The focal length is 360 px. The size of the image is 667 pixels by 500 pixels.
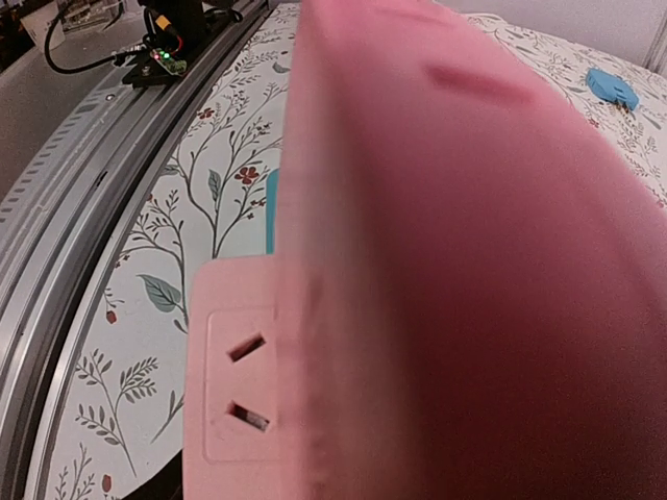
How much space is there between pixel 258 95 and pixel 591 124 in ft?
1.038

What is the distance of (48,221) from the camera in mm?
203

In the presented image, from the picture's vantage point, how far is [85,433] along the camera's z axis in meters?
0.127

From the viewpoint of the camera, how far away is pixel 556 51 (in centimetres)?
37.7

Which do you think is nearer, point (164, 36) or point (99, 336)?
point (99, 336)

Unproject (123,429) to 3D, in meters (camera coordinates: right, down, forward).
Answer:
(-0.099, 0.085, 0.131)

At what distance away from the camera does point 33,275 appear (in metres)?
0.177

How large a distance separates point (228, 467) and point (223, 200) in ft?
0.586

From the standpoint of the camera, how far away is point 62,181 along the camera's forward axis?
0.226 m

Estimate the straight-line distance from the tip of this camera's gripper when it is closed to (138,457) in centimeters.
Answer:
10.4

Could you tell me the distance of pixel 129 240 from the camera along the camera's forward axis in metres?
0.193

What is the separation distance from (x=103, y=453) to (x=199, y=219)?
0.462 ft

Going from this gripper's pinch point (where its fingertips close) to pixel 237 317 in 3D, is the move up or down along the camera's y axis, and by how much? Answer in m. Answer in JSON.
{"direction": "up", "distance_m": 0.039}

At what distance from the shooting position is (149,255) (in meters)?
0.187

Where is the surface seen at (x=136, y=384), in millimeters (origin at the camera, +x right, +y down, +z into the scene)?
(-96, 66, 144)

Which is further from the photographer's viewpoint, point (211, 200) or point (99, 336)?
point (211, 200)

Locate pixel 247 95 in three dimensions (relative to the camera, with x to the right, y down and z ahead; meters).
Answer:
(-0.075, -0.131, 0.280)

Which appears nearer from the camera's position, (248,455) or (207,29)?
(248,455)

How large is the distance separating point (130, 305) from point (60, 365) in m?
0.055

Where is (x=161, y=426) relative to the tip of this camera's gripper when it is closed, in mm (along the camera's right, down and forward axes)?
(-80, 28, 40)

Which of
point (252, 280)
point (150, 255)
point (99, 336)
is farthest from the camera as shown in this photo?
point (150, 255)

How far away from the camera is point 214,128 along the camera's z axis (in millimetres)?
254

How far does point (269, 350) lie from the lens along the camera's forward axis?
0.064 m

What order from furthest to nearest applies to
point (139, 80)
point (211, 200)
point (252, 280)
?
1. point (139, 80)
2. point (211, 200)
3. point (252, 280)

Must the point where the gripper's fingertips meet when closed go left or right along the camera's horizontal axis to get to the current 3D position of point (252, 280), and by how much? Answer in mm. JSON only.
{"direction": "left", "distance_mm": 19}

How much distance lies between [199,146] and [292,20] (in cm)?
26.9

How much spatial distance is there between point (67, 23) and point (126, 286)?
81.6 cm
